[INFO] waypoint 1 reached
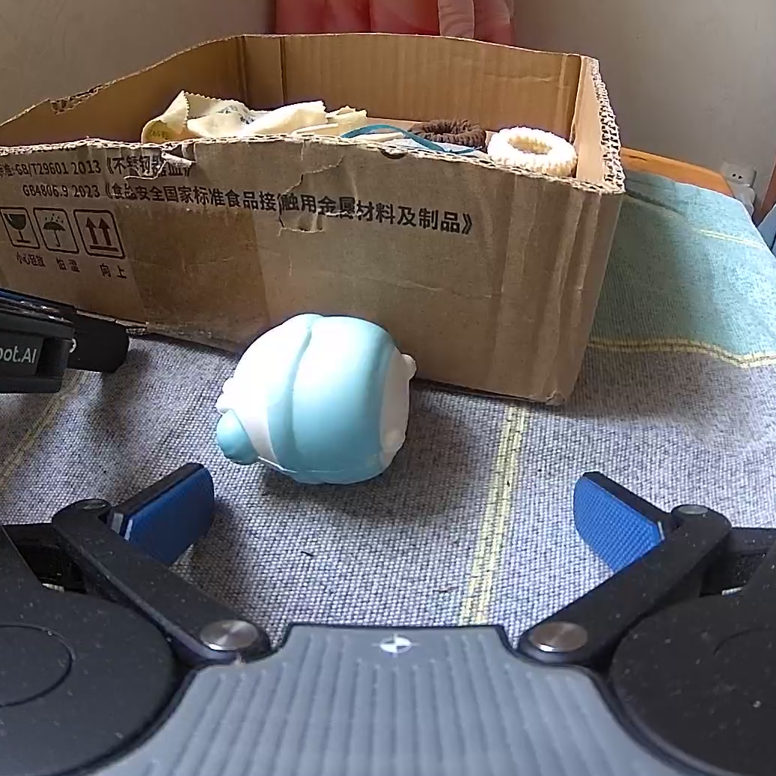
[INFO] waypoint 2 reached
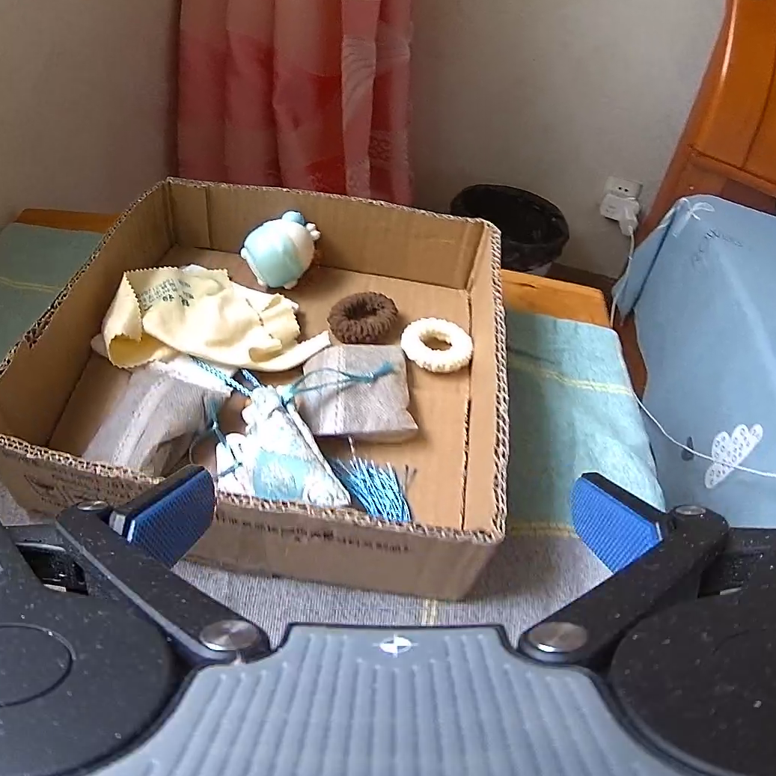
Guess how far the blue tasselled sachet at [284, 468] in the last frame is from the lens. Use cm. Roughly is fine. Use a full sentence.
The range from the camera to the blue tasselled sachet at [284, 468] in the last frame is 27 centimetres.

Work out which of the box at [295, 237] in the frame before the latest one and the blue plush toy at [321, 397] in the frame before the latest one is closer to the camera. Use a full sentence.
From the camera's viewpoint, the closer of the box at [295, 237] in the frame before the latest one and the blue plush toy at [321, 397] in the frame before the latest one is the blue plush toy.

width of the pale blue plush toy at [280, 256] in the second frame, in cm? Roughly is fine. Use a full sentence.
The span of the pale blue plush toy at [280, 256] in the second frame from edge to edge is 5 centimetres.

